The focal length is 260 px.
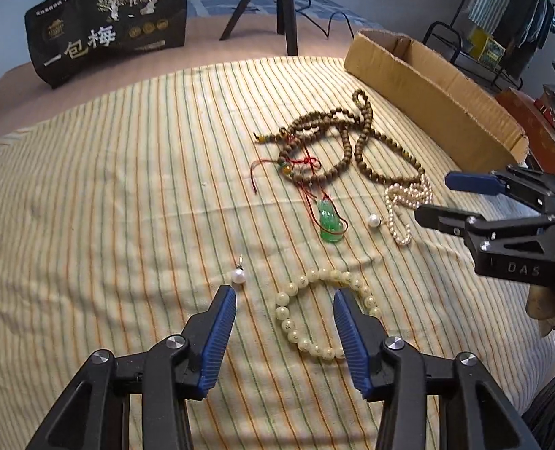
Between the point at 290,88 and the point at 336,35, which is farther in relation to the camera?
the point at 336,35

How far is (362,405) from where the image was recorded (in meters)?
0.12

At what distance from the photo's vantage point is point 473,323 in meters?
0.15

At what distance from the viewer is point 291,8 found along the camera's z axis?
0.27 metres

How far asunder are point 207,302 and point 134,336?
0.05m

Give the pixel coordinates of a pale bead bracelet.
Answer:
(311, 275)

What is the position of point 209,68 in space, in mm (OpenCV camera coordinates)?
(-79, -183, 257)

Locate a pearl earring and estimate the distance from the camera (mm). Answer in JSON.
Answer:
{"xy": [238, 276], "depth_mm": 146}

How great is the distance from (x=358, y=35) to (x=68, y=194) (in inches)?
14.07

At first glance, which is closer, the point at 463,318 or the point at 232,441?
the point at 232,441

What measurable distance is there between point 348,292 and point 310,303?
44 mm

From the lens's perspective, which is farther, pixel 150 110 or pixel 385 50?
pixel 385 50

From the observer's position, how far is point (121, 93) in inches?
8.64

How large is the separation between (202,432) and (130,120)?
25.1 cm

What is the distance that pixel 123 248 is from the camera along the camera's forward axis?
14.4 centimetres

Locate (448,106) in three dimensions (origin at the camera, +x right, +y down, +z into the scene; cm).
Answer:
(18.1, -12.7, 21.3)

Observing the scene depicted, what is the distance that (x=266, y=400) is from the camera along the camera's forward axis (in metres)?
0.12

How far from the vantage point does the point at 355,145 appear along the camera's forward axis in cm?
22.2

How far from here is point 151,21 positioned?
0.791 ft
